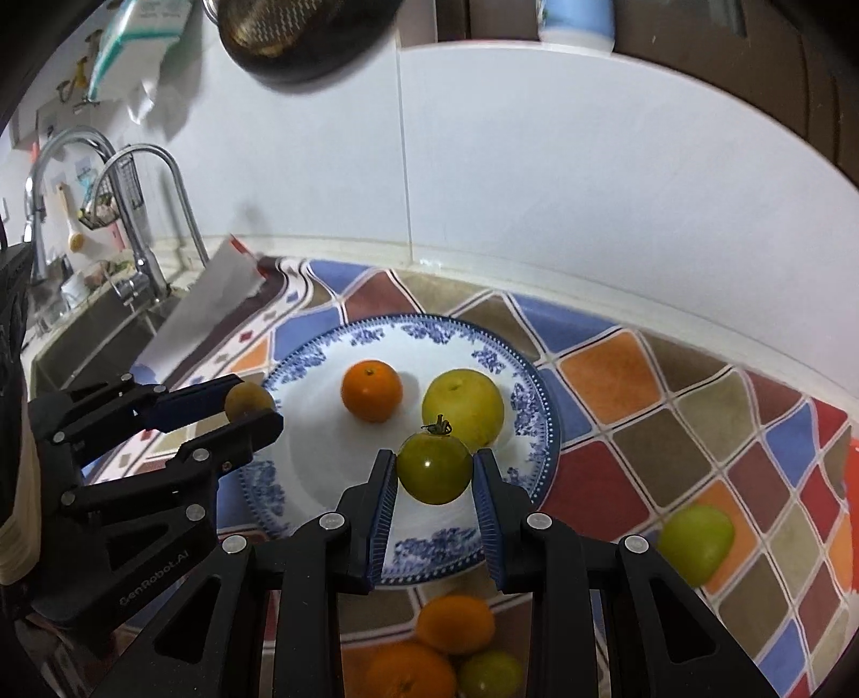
If the orange fruit @ <371, 391> gets picked up only if it is not farther from the camera than the dark green tomato @ <434, 464>, does the orange fruit @ <371, 391> get picked up?
Answer: no
Should the photographer's focus distance for the dark green tomato @ <434, 464> be set farther or nearer compared with that for the orange fruit @ <371, 391>?
Answer: nearer
